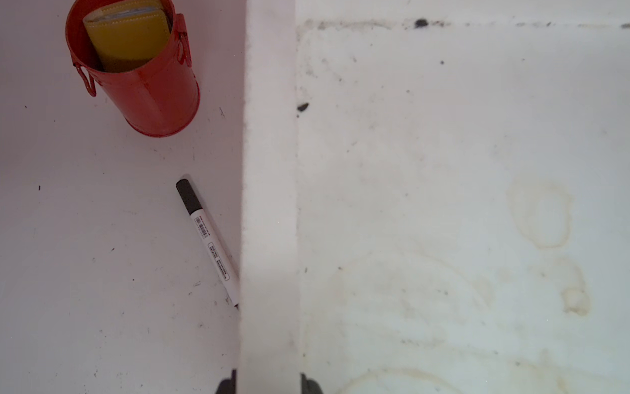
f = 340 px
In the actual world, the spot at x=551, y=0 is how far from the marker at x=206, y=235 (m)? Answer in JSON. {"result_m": 0.298}
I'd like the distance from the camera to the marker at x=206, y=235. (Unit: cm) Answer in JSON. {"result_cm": 33.7}
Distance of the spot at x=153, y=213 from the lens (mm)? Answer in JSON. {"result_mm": 337}
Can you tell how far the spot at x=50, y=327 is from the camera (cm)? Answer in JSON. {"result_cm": 29.5}
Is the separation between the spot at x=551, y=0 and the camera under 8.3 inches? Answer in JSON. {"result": true}
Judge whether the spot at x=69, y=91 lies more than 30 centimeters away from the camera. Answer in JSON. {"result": true}
